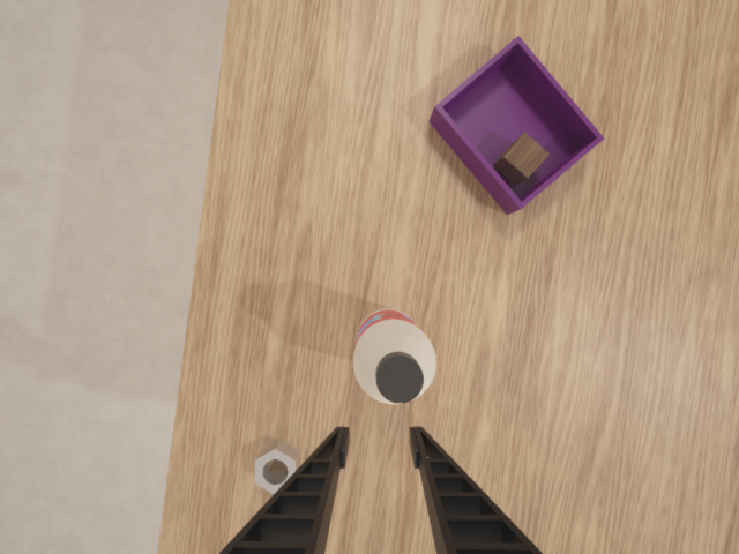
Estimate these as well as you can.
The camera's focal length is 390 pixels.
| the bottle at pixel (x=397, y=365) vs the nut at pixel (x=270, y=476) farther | nut |
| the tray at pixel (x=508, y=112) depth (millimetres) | 383 |
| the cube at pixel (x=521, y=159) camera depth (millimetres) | 353 |
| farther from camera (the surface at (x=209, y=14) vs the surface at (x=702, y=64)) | surface at (x=209, y=14) |
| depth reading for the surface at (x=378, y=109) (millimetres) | 385 |
